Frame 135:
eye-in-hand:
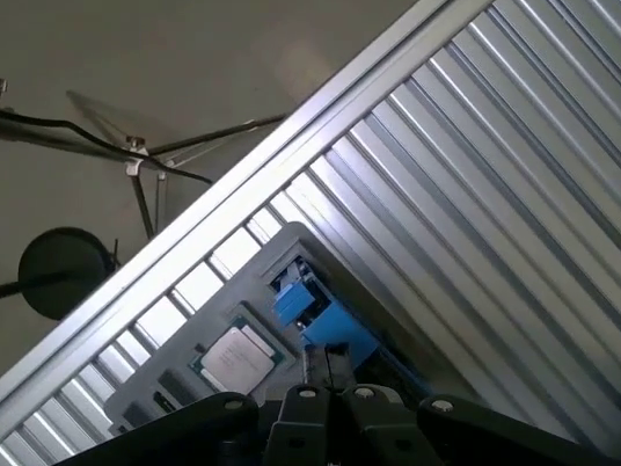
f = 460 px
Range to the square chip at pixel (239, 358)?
0.325m
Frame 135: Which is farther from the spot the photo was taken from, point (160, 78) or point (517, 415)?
point (160, 78)
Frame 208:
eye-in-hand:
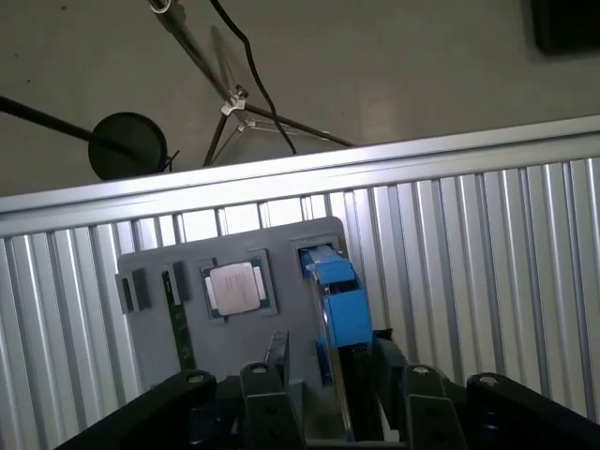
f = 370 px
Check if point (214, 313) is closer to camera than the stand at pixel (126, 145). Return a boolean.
true
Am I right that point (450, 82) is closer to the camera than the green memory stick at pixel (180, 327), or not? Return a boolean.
false
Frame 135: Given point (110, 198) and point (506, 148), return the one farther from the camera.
point (110, 198)
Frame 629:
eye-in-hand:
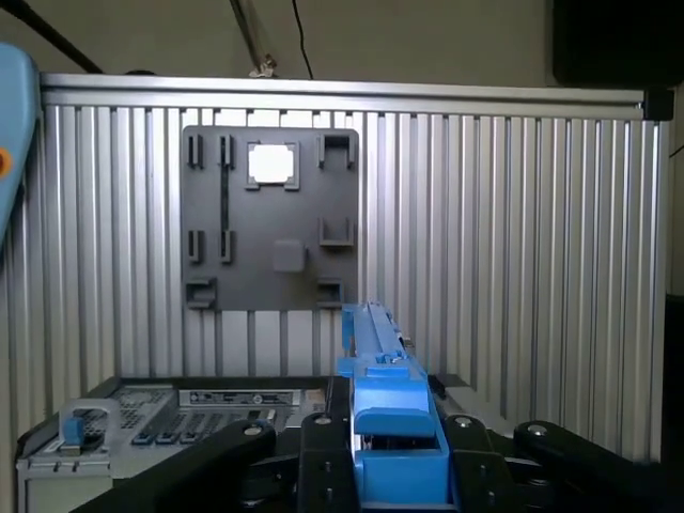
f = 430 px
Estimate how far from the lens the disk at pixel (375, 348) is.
0.157m
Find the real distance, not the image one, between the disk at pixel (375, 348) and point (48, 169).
0.502m
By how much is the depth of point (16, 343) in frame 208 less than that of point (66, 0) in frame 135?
0.776m
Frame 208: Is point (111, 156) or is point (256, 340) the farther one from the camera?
point (111, 156)
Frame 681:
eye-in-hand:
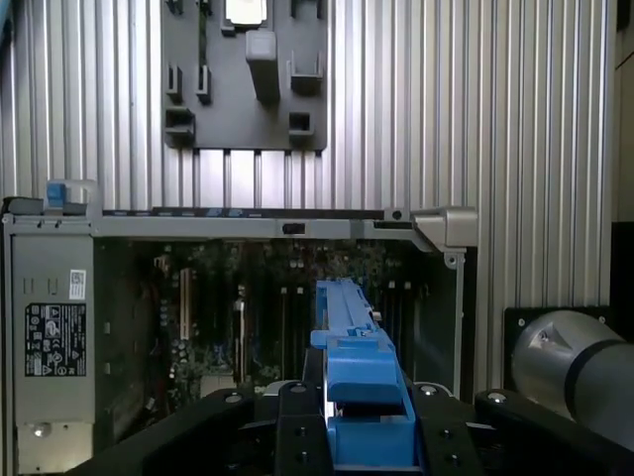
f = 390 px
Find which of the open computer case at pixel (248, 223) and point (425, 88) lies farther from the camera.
point (425, 88)
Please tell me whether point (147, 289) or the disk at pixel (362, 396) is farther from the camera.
point (147, 289)
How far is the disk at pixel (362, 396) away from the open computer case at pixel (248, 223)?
0.250m
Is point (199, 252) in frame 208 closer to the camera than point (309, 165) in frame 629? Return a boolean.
true
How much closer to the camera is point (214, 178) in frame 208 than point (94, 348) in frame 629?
0.152m
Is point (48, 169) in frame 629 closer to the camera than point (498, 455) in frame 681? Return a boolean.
false
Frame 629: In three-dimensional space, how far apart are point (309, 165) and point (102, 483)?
0.371m
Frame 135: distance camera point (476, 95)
0.351m
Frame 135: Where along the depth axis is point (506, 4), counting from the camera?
0.350m
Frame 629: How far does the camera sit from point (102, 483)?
0.336m
